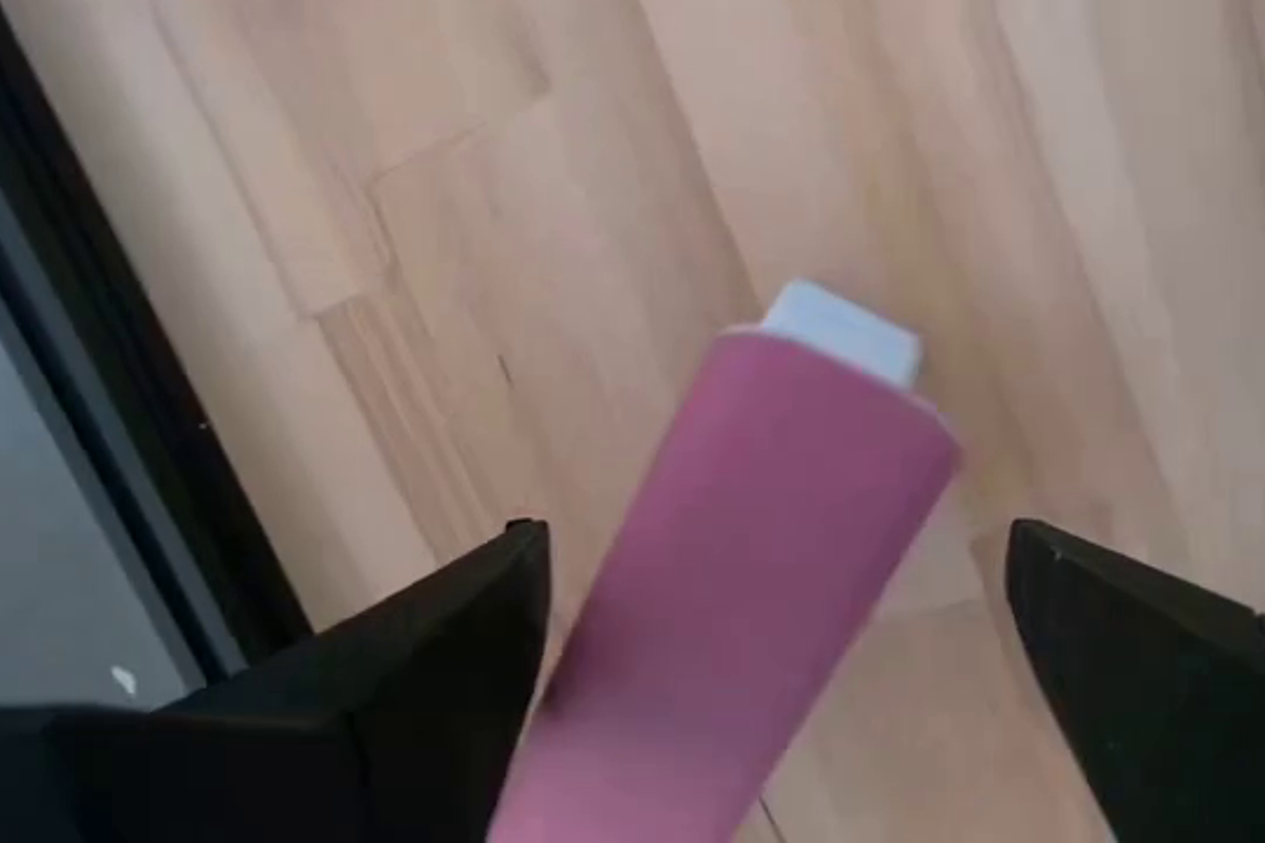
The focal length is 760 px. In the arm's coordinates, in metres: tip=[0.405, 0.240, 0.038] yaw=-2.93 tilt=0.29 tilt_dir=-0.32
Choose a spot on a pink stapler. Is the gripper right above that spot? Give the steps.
Pink stapler: pixel (736, 586)
Where the gripper would land: (788, 561)
Offset right in the picture ≈ 0.001 m
Offset up in the picture ≈ 0.010 m (measured in the arm's xy plane; from this camera angle, the point appears below the landing spot)
Picture right, in the arm's axes = (cos(yaw), sin(yaw)) = (cos(-2.93), sin(-2.93)) = (-0.978, -0.210)
Picture up, in the arm's axes = (-sin(yaw), cos(yaw)) = (0.210, -0.978)
Move = offset right × picture right + offset up × picture up = 0.001 × (-0.978, -0.210) + 0.010 × (0.210, -0.978) = (0.001, -0.010) m
New position = tip + move = (0.405, 0.240) + (0.001, -0.010) = (0.406, 0.230) m
Length of the move = √(0.001² + (-0.010)²) = 0.010 m
Lined up (within 0.02 m)? 0.010 < 0.02, so yes
